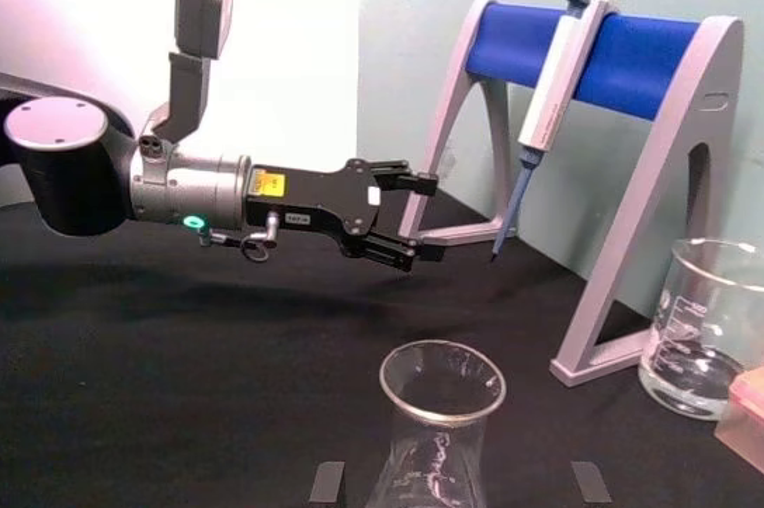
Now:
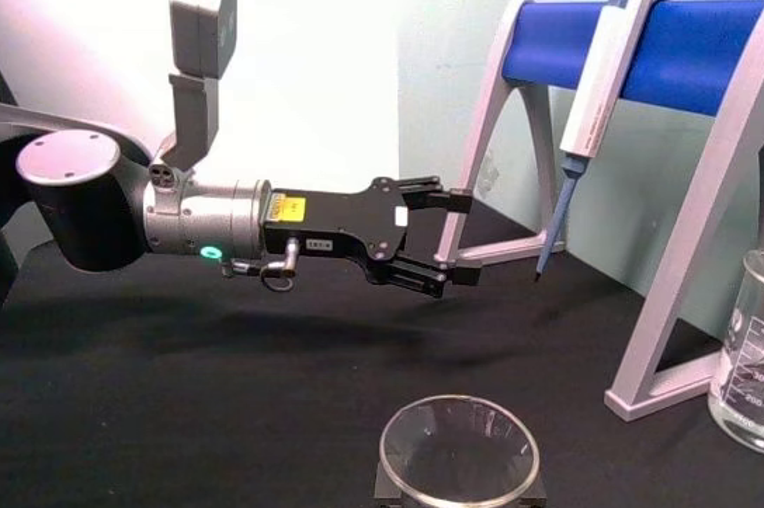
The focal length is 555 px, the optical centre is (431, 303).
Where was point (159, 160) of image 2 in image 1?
[149, 132]
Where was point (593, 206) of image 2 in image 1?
[543, 196]
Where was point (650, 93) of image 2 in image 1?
[599, 96]
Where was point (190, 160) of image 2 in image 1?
[180, 133]
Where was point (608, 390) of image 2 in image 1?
[554, 359]
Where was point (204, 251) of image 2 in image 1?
[187, 221]
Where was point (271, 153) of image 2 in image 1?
[229, 129]
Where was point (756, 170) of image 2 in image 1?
[685, 170]
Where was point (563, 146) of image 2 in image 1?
[522, 139]
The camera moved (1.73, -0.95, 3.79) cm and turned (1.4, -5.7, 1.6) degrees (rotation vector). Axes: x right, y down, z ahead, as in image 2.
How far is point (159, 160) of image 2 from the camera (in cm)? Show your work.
Same point in image 1: (149, 132)
Lens distortion: small
Corrected for the turn = (149, 132) rotated by (-1.4, 5.7, -1.6) degrees = (213, 161)
Shift in x = 213 − 159 = 54 px
Pixels from centre = 213 − 431 = -218 px
Depth = (focal length × move right − pixels from centre × move ahead) ÷ shift = (555 × 1.73 − (-218) × 3.79) ÷ 54 = (960.15 − (-826.22)) ÷ 54 = 1786.37 ÷ 54 = 33.1 cm
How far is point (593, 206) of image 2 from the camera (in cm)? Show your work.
Same point in image 1: (543, 196)
Lens distortion: small
Corrected for the turn = (543, 196) rotated by (-1.4, 5.7, -1.6) degrees = (598, 204)
Shift in x = 598 − 593 = 5 px, too small to triangulate
Depth by eye ≈ 61.8 cm
